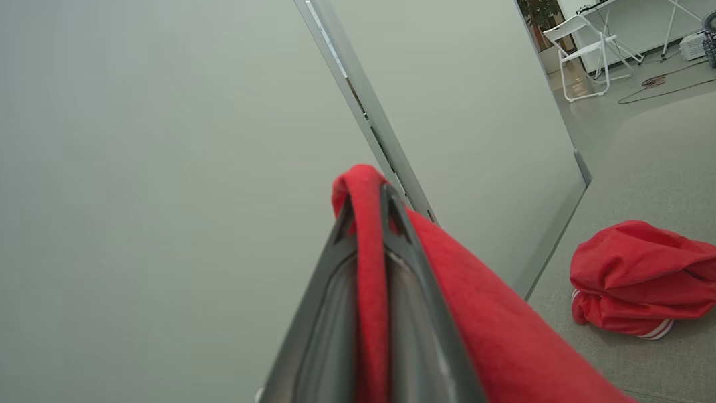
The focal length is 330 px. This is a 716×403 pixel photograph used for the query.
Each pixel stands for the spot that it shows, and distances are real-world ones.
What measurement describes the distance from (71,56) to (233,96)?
8.68 inches

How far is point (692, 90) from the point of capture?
6.434 feet

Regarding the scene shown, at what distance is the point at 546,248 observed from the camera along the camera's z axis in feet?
3.598

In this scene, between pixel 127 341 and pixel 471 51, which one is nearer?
pixel 127 341

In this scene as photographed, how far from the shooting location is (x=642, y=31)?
2.977 meters

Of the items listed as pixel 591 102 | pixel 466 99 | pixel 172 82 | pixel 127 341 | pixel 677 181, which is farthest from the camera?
pixel 591 102

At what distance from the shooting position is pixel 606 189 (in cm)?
73.5

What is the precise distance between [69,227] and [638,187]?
100.2 centimetres

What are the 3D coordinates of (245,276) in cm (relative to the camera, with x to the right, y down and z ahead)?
(-17.7, 11.8, 52.9)

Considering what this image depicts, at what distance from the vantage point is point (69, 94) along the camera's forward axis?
409 millimetres

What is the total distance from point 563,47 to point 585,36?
0.700 ft

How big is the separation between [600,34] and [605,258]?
11.625 ft

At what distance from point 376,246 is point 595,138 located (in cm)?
269.2

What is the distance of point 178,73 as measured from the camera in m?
0.497

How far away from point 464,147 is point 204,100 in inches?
26.85

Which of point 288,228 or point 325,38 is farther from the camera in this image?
point 325,38

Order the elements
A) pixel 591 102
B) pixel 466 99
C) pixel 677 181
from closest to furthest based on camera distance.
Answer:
pixel 677 181 < pixel 466 99 < pixel 591 102

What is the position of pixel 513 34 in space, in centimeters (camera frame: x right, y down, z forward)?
(60.3, -64.3, 118.3)

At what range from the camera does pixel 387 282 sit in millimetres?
77

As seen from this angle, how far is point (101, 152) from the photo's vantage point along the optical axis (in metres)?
0.425

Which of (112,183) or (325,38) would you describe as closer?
(112,183)

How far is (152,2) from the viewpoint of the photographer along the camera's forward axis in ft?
1.589

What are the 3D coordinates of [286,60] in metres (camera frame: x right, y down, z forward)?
(-0.139, -0.276, 0.618)
